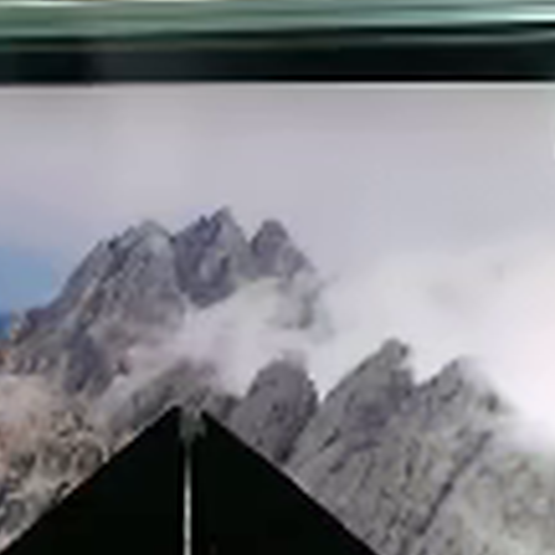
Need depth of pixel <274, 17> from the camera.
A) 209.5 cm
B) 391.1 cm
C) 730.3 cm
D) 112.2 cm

D) 112.2 cm

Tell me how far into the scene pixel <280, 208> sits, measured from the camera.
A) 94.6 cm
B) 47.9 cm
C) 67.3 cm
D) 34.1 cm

A) 94.6 cm

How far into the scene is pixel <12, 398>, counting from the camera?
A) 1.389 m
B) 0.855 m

B) 0.855 m

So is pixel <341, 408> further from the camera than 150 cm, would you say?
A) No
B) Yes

A) No

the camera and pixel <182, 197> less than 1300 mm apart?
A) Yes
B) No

A) Yes

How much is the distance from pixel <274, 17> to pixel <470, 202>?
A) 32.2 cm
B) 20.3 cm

A) 32.2 cm

